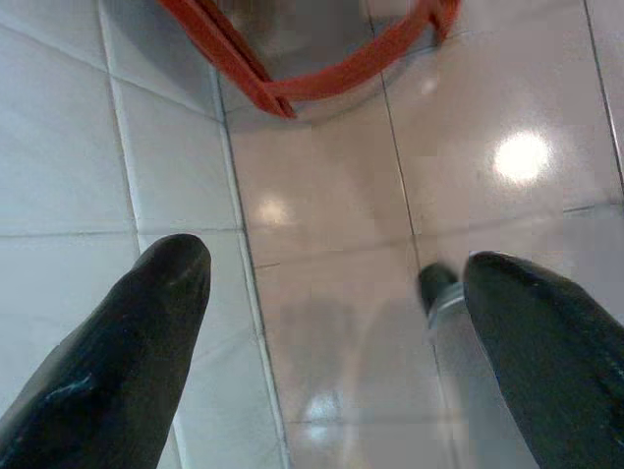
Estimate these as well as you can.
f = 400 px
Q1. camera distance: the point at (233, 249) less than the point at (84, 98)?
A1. No.

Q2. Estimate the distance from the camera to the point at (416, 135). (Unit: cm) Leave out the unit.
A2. 63.9

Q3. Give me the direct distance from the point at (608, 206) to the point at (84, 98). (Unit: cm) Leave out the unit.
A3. 69.4

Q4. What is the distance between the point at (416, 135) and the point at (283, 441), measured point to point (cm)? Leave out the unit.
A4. 57.9

